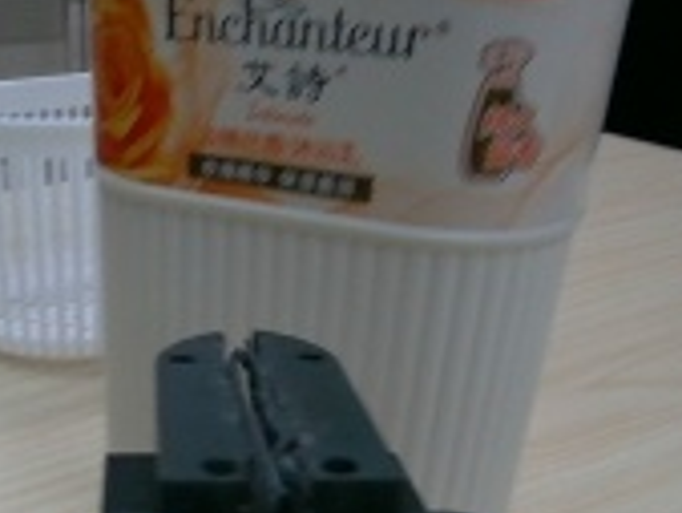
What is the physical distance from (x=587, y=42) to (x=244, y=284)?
7.3 cm

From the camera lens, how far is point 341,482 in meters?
0.078

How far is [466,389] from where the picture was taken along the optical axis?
0.175 meters

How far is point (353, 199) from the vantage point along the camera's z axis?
161mm

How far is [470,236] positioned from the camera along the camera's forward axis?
0.525ft

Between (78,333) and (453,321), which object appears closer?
(453,321)

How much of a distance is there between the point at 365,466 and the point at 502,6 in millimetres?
92

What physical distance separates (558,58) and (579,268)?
1.161 feet

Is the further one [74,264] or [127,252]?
[74,264]

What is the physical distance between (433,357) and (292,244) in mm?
34

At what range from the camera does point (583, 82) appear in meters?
0.159

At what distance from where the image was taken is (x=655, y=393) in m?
0.369

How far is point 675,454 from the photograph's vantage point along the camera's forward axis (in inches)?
12.86

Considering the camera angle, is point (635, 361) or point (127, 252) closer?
point (127, 252)

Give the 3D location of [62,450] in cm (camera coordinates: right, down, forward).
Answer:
(-9.4, 6.5, 28.1)

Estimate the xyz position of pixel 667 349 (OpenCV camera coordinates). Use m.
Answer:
(0.138, 0.042, 0.411)

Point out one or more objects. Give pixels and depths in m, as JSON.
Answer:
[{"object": "basket", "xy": [10, 203], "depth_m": 0.302}, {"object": "bottle", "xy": [365, 163], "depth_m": 0.159}]

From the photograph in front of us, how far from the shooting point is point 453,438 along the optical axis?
17.9 cm
